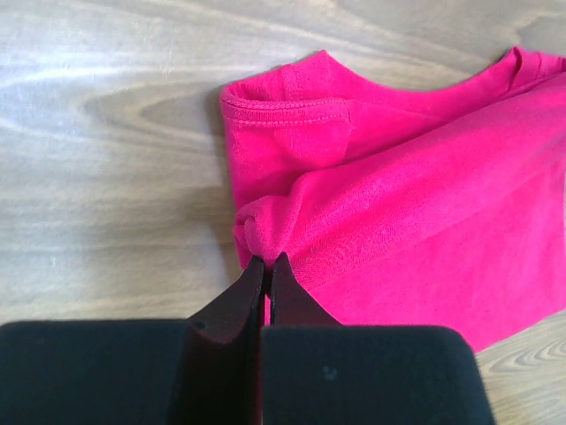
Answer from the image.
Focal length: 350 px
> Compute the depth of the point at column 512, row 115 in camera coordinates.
0.217 m or so.
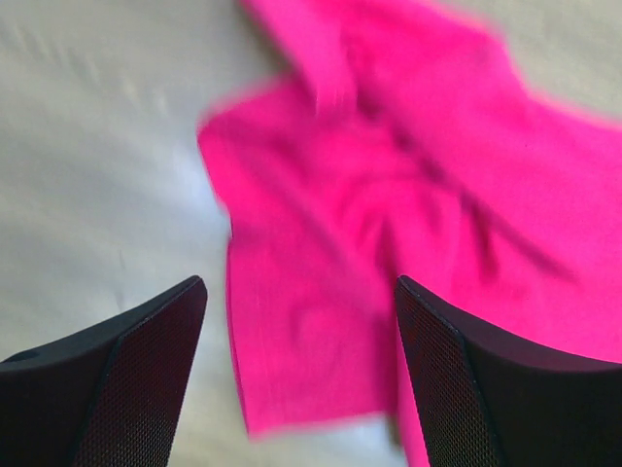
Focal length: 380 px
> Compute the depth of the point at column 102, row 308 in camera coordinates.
0.240 m or so.
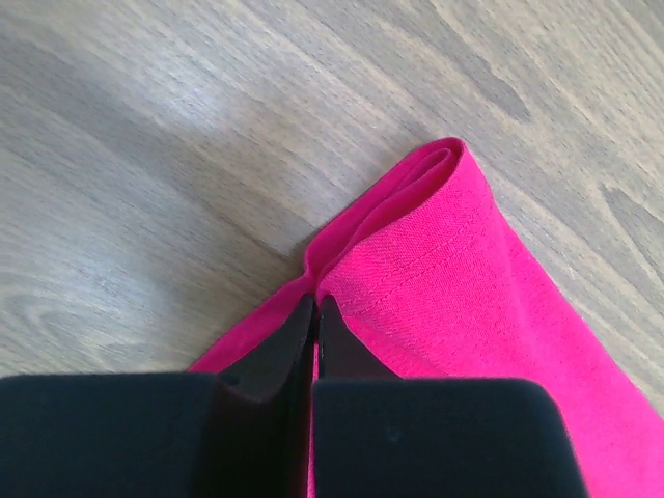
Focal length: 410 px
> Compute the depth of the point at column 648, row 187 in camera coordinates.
0.186 m or so.
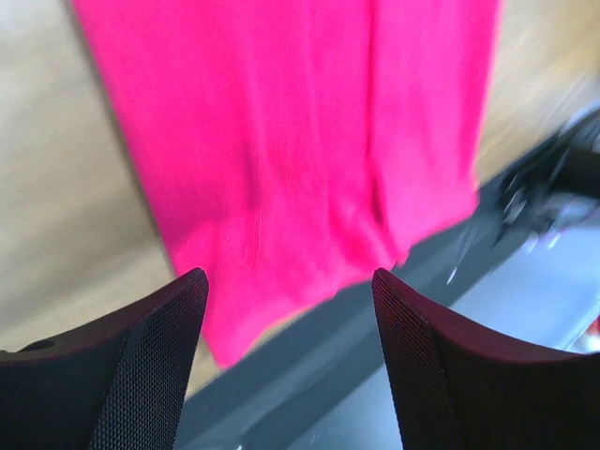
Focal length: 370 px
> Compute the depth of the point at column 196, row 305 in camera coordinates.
0.130 m or so.
